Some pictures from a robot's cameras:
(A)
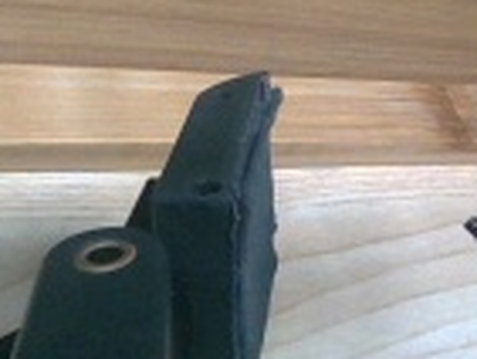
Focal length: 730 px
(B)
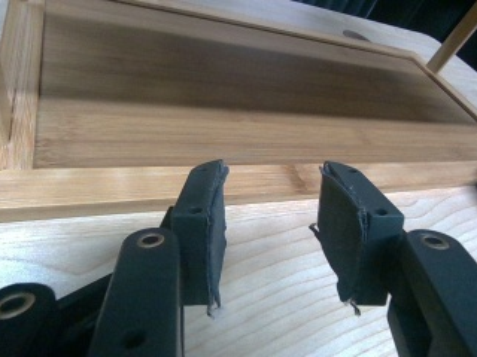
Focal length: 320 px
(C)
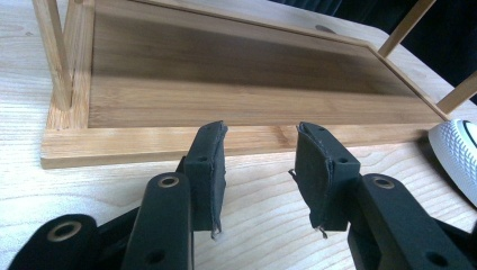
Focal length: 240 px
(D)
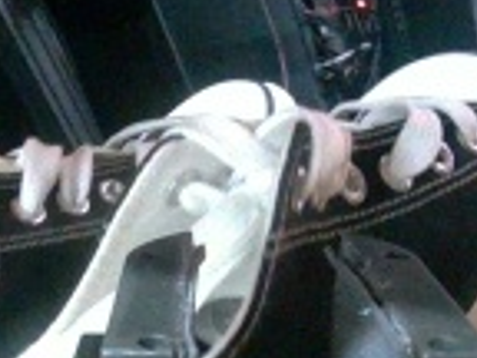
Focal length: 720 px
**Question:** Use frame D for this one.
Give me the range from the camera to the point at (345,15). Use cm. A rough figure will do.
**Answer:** 168

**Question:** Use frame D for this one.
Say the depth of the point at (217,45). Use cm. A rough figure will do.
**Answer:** 147

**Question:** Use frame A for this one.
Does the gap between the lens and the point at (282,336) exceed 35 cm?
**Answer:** no

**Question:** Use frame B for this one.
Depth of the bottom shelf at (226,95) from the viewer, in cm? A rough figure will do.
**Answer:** 23

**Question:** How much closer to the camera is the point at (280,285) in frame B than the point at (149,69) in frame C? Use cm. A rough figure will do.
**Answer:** 5

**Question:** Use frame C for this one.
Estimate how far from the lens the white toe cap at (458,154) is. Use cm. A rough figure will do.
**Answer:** 24

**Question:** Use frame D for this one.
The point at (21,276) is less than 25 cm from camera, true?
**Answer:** yes

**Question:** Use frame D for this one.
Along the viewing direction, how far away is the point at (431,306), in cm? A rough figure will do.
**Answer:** 9

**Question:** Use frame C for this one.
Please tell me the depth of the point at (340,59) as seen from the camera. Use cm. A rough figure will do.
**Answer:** 36

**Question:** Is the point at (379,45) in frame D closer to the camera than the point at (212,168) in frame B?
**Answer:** no

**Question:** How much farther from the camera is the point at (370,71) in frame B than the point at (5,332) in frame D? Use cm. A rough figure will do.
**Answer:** 19

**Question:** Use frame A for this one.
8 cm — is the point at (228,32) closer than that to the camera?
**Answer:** no

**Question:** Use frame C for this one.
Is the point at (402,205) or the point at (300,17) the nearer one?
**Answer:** point at (402,205)

